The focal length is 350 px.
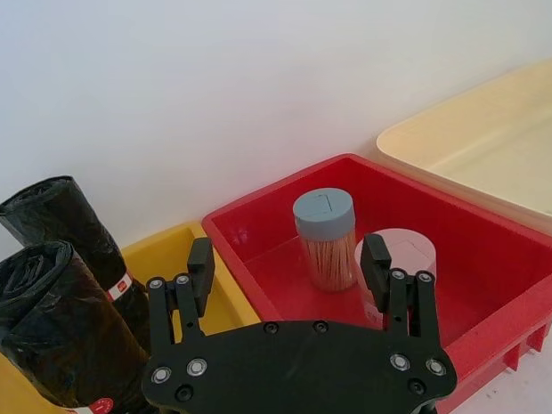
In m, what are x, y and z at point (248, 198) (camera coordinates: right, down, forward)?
(-0.027, -0.008, 0.346)

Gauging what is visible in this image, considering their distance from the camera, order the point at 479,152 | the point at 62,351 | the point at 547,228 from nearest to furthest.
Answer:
1. the point at 62,351
2. the point at 547,228
3. the point at 479,152

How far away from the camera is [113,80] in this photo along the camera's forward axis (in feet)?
0.950

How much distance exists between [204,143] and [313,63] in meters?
0.136

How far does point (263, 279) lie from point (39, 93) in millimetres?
241

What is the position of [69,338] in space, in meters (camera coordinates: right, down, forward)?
(-0.087, 0.056, 0.148)

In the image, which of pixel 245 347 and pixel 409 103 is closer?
pixel 245 347

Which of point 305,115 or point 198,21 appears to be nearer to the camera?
point 198,21

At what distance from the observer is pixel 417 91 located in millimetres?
411

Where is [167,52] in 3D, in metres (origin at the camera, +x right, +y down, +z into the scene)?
(-0.094, -0.134, 0.302)

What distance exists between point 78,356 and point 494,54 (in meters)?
0.534

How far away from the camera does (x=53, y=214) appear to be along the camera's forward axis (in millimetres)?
215

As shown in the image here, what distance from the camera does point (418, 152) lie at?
416mm

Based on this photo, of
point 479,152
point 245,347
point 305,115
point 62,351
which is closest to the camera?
point 245,347

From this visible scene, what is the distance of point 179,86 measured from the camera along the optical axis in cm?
31.3

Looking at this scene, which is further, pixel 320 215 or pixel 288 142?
pixel 288 142

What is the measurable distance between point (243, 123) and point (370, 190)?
5.63 inches

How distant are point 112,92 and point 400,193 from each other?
261mm

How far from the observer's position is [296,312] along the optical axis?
293mm

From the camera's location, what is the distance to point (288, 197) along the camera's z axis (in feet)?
1.175

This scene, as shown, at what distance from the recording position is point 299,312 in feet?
0.959

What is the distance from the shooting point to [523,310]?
180 mm

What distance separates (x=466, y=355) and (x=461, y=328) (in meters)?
0.085
